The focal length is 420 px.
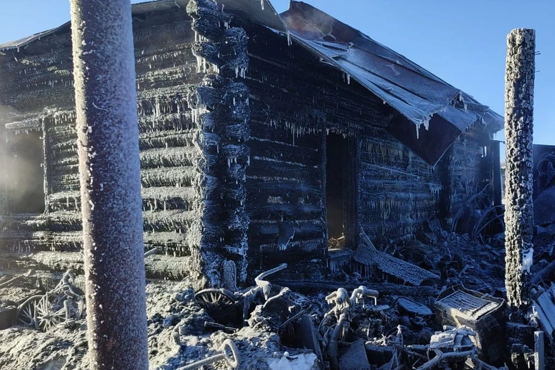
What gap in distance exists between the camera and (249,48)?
5443mm

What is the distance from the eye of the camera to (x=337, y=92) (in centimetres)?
698

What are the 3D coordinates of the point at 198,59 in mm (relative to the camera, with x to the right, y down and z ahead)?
(-973, -1542, 5101)

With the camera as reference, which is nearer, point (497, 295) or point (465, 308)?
point (465, 308)

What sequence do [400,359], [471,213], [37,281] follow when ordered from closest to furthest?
[400,359] → [37,281] → [471,213]

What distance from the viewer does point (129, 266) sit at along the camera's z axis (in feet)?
6.27

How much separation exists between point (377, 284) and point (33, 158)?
6.32 m

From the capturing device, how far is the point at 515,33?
14.9ft

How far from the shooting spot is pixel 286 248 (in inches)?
239

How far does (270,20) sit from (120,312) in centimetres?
404

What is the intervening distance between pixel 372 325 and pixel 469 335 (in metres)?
0.95

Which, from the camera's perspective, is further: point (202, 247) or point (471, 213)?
point (471, 213)

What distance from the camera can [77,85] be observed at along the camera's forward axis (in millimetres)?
1879

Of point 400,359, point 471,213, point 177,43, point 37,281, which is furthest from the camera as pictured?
point 471,213

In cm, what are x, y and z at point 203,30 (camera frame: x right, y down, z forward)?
(-87, -181, 488)

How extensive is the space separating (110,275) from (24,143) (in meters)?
6.64

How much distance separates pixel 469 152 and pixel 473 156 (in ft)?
1.65

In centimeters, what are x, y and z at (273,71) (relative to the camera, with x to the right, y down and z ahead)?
(-5, -160, 586)

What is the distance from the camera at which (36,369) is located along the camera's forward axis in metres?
3.62

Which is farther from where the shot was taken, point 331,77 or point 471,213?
point 471,213

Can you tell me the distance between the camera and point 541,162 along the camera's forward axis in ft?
48.5

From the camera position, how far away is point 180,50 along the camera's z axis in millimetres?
5359

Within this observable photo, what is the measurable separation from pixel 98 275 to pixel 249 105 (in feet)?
13.2
